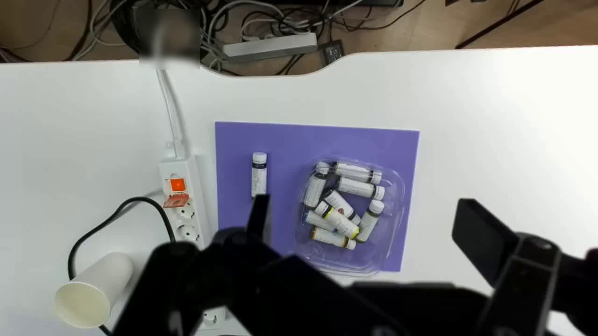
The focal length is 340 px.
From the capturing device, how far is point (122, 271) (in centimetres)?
59.3

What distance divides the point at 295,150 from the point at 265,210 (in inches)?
16.55

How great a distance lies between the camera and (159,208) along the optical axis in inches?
20.13

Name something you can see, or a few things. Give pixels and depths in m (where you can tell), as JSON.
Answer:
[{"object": "white cable", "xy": [171, 112]}, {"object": "purple mat", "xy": [289, 139], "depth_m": 0.551}, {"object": "extension cord", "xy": [197, 210]}]

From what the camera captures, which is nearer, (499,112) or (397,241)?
(499,112)

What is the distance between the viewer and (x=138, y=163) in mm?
570

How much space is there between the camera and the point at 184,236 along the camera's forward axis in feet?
1.873

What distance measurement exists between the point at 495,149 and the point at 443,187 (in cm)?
10.1

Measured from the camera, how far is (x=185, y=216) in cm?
56.2

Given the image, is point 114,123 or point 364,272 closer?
point 114,123

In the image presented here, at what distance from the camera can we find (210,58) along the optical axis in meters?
1.370

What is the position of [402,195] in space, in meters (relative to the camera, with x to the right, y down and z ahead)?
(0.168, 0.043, 0.571)

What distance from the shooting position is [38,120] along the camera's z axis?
0.551 m

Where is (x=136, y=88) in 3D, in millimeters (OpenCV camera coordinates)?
(-256, -126, 534)

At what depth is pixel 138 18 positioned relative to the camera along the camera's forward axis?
4.261 feet

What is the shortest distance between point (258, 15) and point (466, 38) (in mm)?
825

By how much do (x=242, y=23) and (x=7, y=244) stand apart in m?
1.074

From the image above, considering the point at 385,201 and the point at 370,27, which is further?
the point at 370,27
